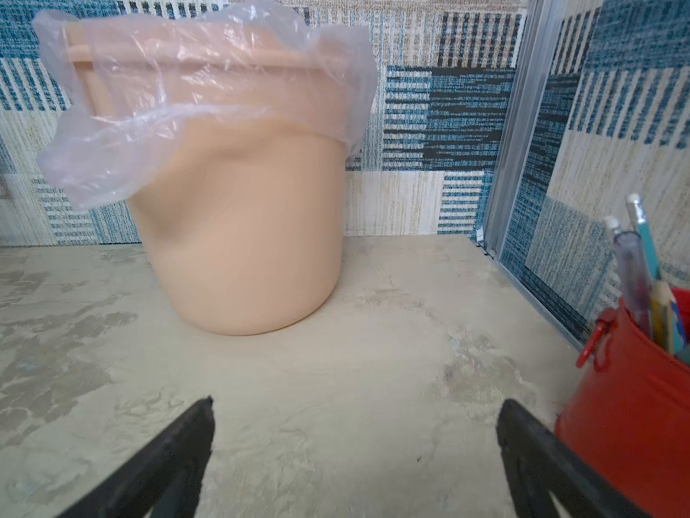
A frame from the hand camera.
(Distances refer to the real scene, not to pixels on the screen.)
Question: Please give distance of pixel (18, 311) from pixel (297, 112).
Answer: 15.5 inches

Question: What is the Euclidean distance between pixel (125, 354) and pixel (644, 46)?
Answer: 22.8 inches

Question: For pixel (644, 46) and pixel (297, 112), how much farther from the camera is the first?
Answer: 2.0 inches

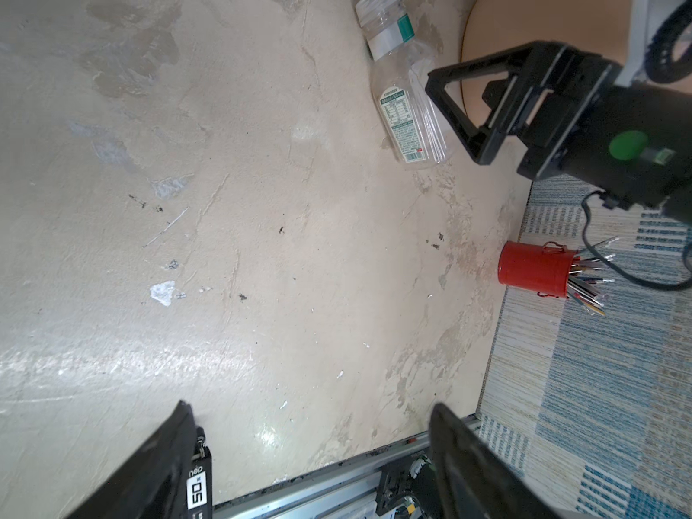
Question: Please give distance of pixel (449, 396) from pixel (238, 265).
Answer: 20.7 inches

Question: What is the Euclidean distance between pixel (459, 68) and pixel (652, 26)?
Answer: 8.8 inches

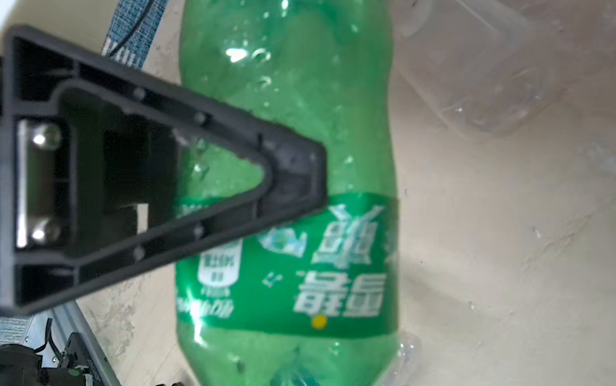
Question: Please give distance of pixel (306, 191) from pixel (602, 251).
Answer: 8.2 inches

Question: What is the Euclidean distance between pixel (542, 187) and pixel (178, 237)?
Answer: 9.2 inches

